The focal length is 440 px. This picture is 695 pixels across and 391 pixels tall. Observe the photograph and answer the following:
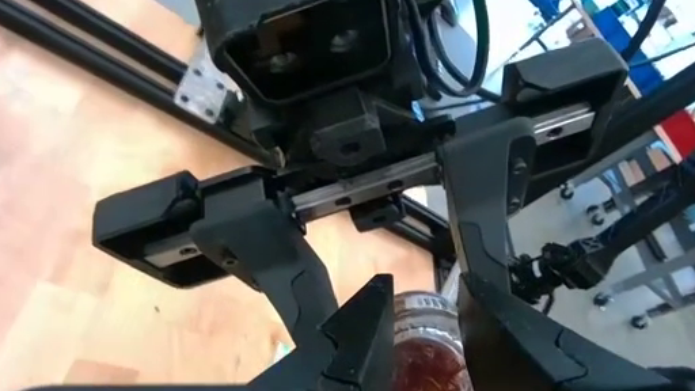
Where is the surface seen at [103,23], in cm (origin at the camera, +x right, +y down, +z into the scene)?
(-24.3, -17.2, 46.3)

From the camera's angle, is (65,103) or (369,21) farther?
(65,103)

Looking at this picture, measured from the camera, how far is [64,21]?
1.484ft

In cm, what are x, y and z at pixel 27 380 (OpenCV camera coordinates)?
(-21.3, 12.4, 30.4)

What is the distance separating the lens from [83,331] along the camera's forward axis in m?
0.34

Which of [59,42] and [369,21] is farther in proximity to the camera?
[59,42]

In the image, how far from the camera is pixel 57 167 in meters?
0.38

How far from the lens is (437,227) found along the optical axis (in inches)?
25.64

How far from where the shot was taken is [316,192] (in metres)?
0.16

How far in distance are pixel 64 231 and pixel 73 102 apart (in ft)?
0.42

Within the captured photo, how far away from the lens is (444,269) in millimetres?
667

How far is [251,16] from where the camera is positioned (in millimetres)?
123

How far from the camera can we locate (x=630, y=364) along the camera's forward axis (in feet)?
0.19

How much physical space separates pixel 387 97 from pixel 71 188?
1.114 feet

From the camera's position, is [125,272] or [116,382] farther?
[125,272]

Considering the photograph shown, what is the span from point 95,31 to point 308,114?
0.42 m

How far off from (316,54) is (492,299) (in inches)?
3.45
